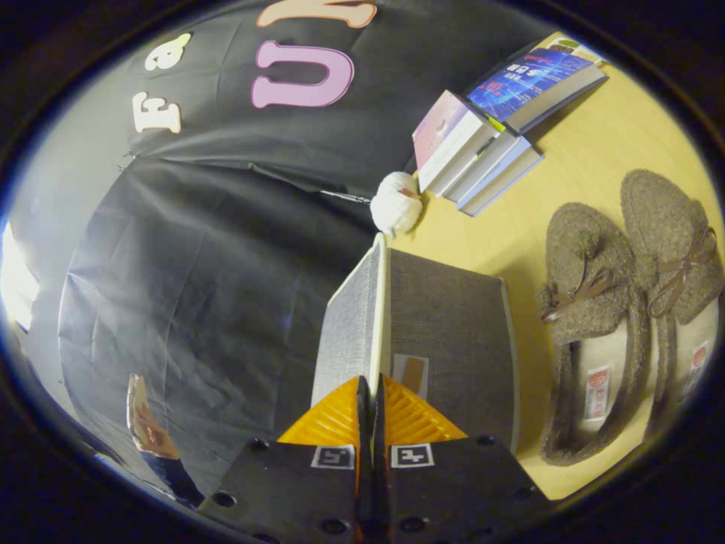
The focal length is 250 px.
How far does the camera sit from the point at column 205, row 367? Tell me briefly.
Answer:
The point at column 205, row 367 sits 56.3 centimeters from the camera.
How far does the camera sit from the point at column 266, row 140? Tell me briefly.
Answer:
The point at column 266, row 140 sits 72.7 centimeters from the camera.
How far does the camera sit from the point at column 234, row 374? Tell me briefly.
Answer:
The point at column 234, row 374 sits 58.2 centimeters from the camera.
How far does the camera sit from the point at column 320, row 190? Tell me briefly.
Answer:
The point at column 320, row 190 sits 84.6 centimeters from the camera.
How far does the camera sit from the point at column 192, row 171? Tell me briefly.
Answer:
The point at column 192, row 171 sits 74.6 centimeters from the camera.
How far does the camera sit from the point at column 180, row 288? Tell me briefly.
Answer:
The point at column 180, row 288 sits 62.0 centimeters from the camera.
